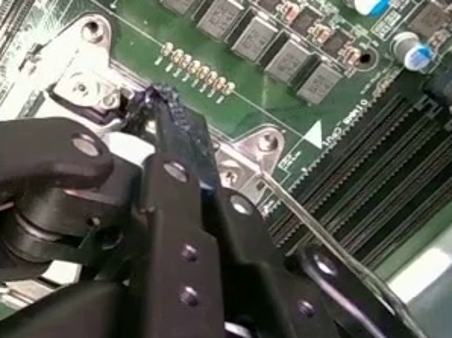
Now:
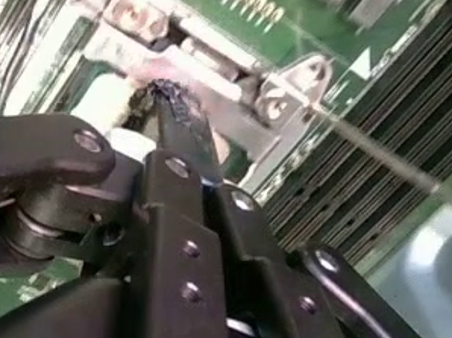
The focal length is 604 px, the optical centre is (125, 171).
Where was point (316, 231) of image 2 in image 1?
hidden
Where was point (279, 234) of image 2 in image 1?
hidden
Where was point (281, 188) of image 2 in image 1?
hidden
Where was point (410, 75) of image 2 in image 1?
[362, 146]
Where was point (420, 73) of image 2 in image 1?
[373, 145]
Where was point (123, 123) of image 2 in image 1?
hidden
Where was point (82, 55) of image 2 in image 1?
hidden
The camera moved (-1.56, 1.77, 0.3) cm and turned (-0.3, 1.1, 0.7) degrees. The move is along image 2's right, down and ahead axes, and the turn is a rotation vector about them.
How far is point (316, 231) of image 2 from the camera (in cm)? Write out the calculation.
Match in image 1: hidden, so can't triangulate
Depth by eye ≈ 18.8 cm
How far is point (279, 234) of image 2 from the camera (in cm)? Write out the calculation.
Match in image 1: hidden, so can't triangulate
Depth by eye ≈ 18.8 cm
